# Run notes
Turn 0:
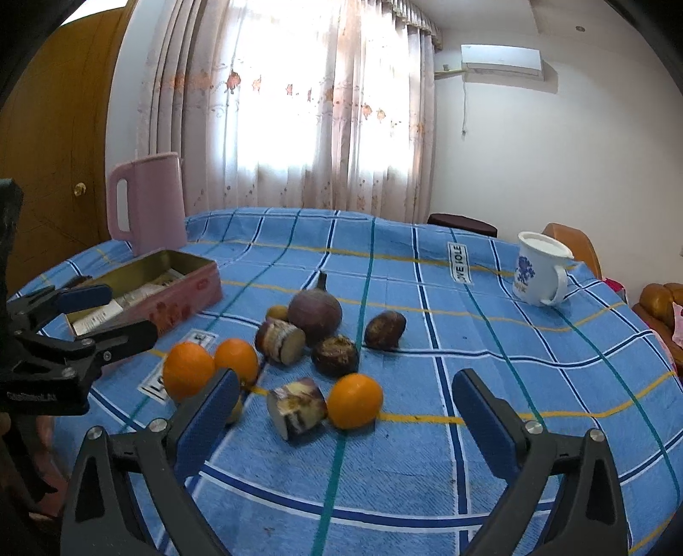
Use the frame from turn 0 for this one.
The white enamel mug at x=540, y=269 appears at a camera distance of 0.31 metres.
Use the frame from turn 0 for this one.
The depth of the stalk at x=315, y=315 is 0.23 metres.
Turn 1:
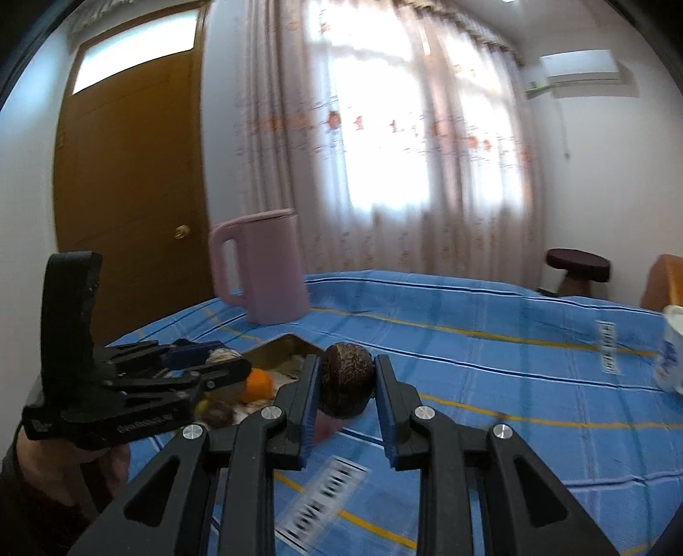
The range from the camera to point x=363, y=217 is 1.22 metres.
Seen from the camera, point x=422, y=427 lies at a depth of 0.07 metres.
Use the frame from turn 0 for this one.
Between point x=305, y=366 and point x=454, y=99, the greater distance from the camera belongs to point x=454, y=99.
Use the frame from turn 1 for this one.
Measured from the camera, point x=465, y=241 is 1.48 metres away.
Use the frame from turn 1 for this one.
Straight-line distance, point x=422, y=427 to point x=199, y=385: 0.13 metres.
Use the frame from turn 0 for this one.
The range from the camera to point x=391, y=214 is 2.11 metres.
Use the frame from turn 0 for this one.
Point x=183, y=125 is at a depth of 0.79 metres.
